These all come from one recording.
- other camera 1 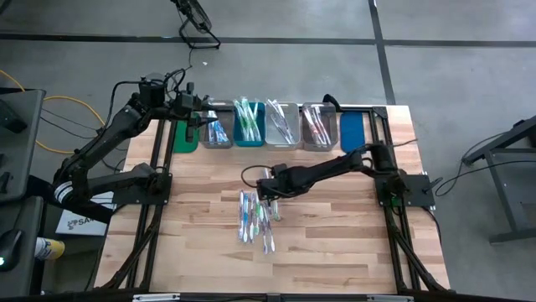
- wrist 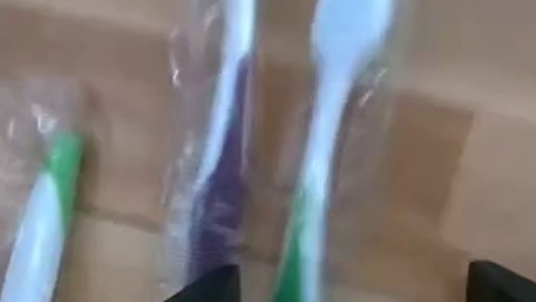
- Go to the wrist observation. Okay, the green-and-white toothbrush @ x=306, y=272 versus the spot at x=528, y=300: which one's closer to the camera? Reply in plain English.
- I'd say the spot at x=528, y=300.
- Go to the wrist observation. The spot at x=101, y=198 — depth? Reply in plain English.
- 13.0 cm or so.
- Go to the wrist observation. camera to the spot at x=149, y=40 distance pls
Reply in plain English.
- It's roughly 12.7 cm from the lens.
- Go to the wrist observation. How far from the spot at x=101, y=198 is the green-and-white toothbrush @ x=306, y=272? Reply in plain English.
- Straight line: 5.1 cm.
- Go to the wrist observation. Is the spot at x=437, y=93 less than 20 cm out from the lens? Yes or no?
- Yes
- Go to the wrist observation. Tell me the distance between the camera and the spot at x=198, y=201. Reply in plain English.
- About 12.4 cm.
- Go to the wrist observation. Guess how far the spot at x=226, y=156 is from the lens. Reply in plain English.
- Estimated at 12.2 cm.
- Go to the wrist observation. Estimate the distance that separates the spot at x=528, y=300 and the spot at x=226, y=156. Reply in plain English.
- Roughly 6.9 cm.
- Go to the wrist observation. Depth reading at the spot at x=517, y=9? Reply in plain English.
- Somewhere near 10.7 cm.
